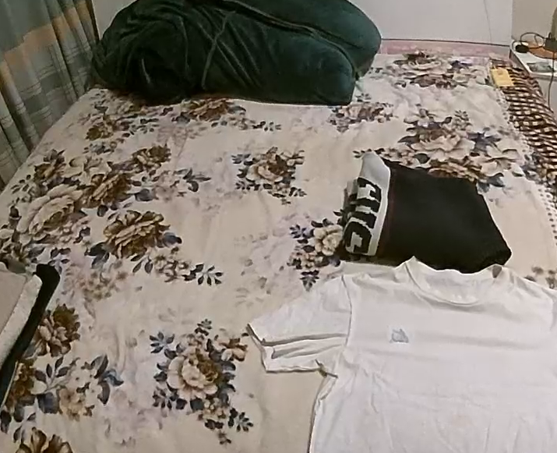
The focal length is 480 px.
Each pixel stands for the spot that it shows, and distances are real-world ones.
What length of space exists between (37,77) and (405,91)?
1.376 metres

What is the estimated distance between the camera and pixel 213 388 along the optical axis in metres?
0.758

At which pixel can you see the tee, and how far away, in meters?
[447,415], 0.663 meters

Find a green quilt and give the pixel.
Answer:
(225, 33)

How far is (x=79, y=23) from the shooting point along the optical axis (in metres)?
1.894

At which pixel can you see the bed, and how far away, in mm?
(178, 228), 1076 mm

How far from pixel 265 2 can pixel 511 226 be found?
1.073m

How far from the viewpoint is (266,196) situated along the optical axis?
1.121 m

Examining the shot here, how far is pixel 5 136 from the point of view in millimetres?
1539

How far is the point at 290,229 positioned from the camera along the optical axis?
102.8 centimetres

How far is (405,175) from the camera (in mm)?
991

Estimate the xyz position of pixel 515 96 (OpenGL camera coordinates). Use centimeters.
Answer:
(76.4, 46.7, -141.6)

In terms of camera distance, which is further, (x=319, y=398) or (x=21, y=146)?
(x=21, y=146)

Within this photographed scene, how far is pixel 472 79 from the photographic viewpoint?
1520 mm

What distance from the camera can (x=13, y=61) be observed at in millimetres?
1521

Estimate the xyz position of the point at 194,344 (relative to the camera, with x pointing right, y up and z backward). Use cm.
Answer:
(-15.3, -20.7, -83.2)

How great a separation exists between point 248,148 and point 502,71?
1.011 meters

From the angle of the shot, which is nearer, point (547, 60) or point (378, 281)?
point (378, 281)

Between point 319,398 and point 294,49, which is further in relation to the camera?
point 294,49

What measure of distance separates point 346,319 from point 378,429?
0.220m
